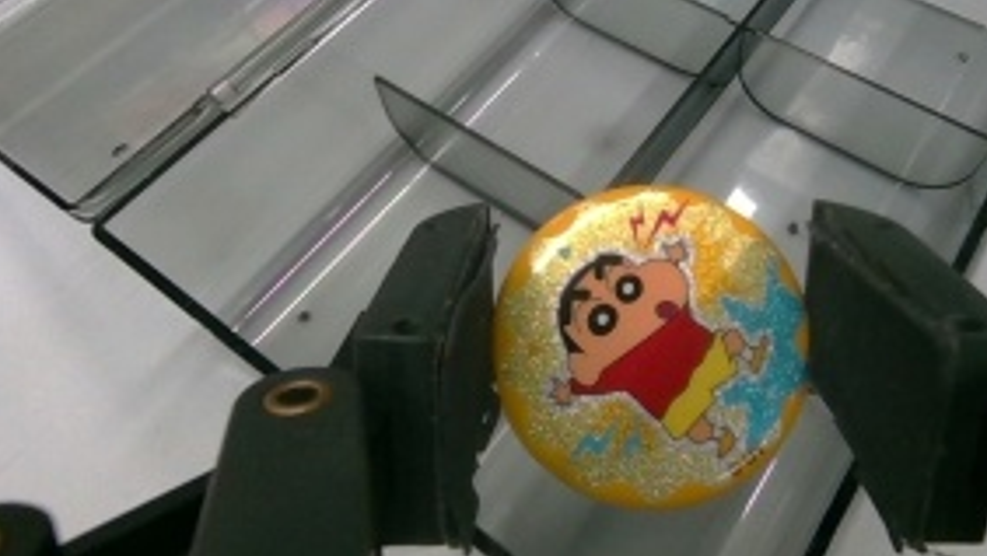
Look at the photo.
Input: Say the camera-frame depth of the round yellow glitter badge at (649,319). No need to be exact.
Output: 9 centimeters
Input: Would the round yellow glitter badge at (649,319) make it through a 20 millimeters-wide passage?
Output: no
